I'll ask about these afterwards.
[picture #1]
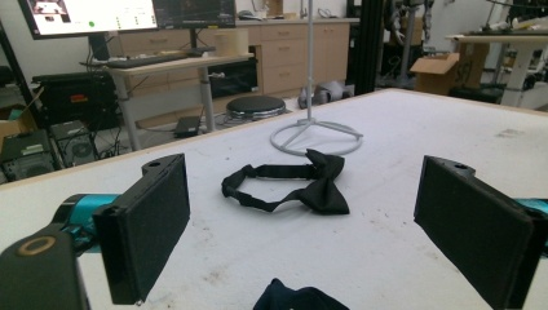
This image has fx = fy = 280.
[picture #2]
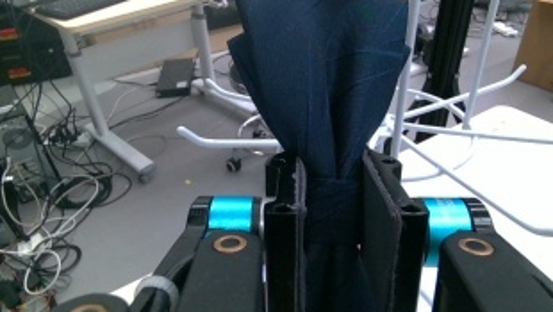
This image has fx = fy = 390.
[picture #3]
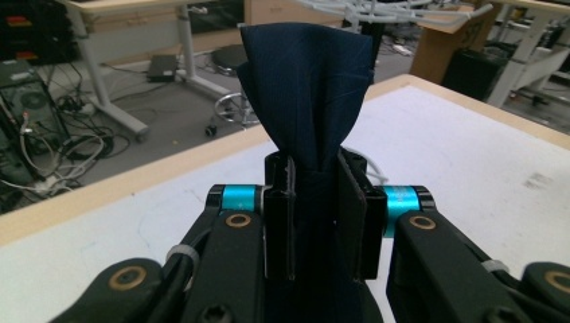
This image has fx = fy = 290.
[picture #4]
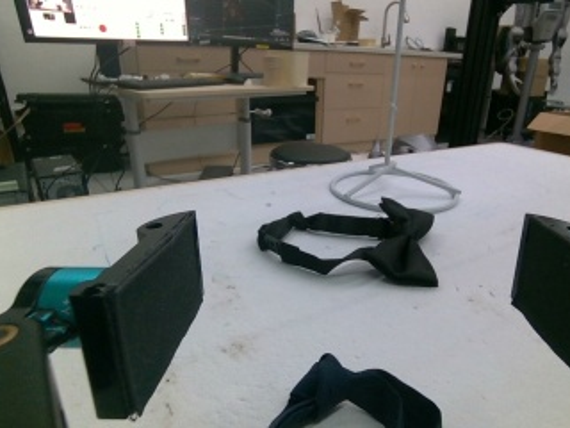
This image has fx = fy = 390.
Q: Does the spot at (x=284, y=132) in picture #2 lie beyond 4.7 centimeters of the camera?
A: yes
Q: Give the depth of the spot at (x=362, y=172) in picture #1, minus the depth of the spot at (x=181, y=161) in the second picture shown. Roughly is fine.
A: -131 centimeters
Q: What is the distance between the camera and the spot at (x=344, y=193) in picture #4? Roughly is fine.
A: 41 centimeters
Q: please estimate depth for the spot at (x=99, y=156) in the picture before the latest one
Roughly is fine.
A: 136 centimeters
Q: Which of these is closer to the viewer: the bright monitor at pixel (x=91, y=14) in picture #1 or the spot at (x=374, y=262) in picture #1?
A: the spot at (x=374, y=262) in picture #1
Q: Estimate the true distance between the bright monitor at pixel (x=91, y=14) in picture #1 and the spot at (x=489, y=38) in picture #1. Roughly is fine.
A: 218 centimeters
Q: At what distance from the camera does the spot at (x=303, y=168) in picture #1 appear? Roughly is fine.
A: 32 centimeters
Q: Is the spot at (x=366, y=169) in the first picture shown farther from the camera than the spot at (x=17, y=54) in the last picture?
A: no
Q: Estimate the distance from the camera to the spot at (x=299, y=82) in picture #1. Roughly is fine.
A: 324 centimeters
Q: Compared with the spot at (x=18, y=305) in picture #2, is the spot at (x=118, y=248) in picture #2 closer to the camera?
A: no
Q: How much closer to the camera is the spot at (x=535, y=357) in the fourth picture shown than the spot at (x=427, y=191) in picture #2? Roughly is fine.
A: 28 centimeters
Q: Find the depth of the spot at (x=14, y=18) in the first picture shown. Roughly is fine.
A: 219 centimeters
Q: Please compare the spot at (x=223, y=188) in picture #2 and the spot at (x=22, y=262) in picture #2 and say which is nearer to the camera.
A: the spot at (x=22, y=262) in picture #2
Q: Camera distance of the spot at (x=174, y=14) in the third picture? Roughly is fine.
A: 174 centimeters
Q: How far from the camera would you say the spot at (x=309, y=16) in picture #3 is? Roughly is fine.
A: 302 centimeters
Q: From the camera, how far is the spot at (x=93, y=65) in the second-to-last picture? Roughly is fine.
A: 144 centimeters
